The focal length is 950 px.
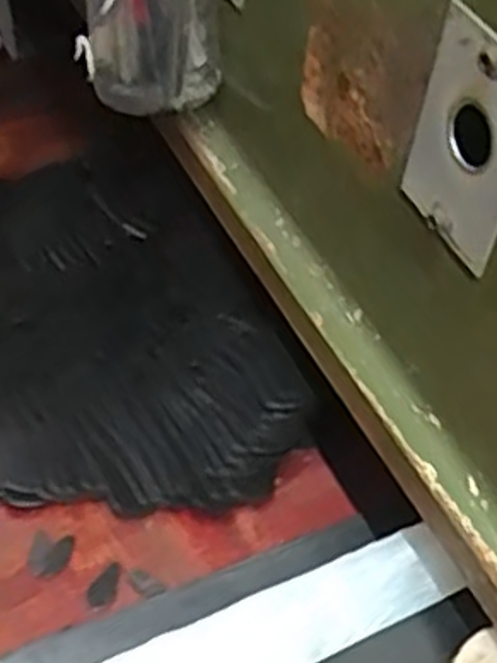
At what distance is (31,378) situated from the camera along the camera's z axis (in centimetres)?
57.7

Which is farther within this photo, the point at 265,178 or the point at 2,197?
the point at 2,197

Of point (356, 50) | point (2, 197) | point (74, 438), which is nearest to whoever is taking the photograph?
point (356, 50)

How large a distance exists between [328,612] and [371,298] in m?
0.16

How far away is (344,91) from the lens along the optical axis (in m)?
0.45

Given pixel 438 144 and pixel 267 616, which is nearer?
pixel 438 144

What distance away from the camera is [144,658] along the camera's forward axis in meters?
0.44

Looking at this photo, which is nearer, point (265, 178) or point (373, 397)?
point (373, 397)

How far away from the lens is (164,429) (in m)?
0.55

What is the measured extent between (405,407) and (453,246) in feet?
0.32

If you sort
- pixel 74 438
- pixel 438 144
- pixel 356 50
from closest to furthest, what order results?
pixel 438 144 → pixel 356 50 → pixel 74 438

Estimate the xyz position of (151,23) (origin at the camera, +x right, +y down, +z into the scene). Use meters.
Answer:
(-0.051, -0.161, 0.515)

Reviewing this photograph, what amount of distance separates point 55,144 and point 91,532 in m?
0.35

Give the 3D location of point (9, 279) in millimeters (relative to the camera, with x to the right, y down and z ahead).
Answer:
(-162, -34, 645)

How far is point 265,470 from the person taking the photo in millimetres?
555

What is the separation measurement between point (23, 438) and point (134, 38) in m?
0.23

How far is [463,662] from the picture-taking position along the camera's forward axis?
0.42 metres

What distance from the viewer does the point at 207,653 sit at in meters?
0.44

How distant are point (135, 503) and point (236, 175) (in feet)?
0.67

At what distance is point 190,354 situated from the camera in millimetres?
565

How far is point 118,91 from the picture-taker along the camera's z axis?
1.756 feet

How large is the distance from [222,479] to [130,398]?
0.242 feet

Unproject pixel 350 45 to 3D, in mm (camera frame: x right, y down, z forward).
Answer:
(46, -127, 438)
